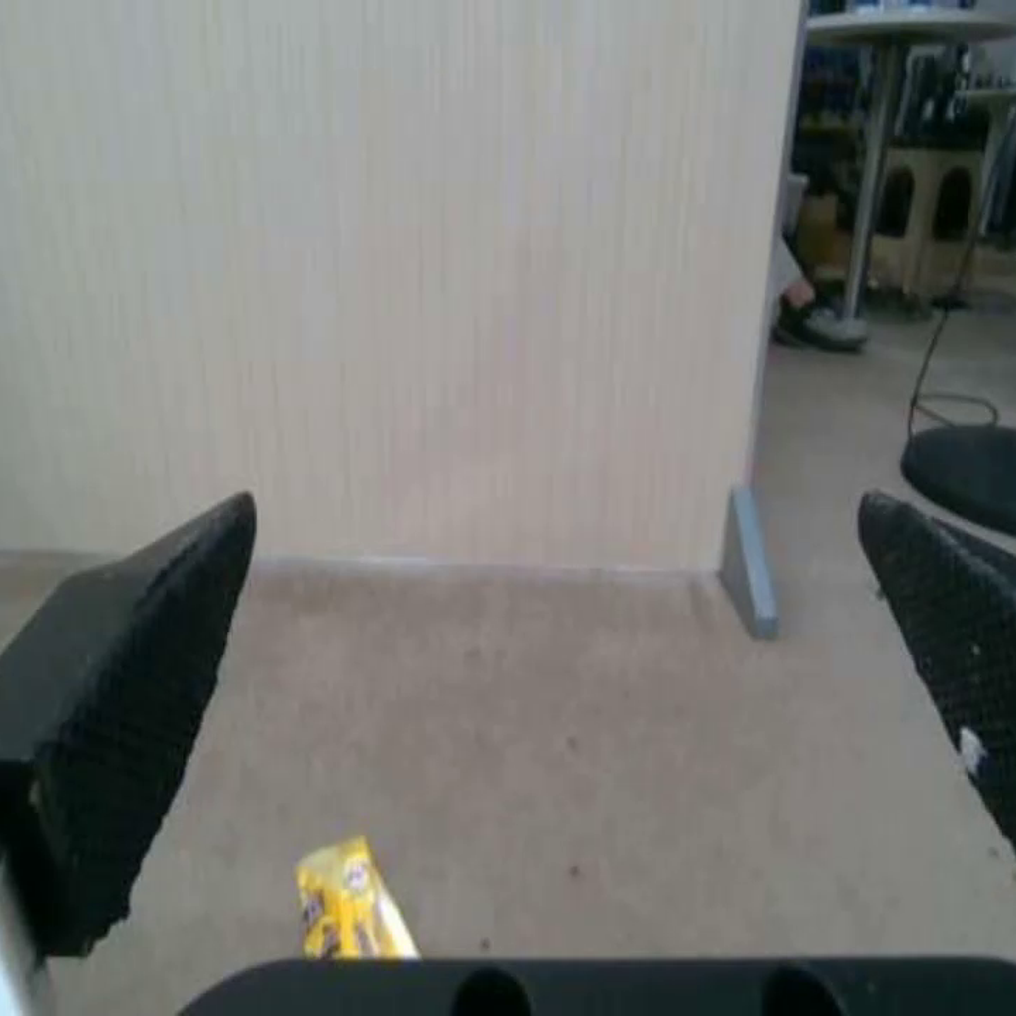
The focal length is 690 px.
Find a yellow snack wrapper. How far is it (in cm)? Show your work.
Location: (350, 915)
Edges: (302, 906), (390, 897)
Apparent span = √((390 − 302)² + (906 − 897)²) = 88 px
Real span ≈ 6.9 cm
Distance from the camera = focal length × real span ÷ apparent span = 690 × 6.9 ÷ 88 = 54.1 cm
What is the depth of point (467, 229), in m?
0.867
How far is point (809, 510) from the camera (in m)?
1.210
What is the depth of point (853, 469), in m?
1.377
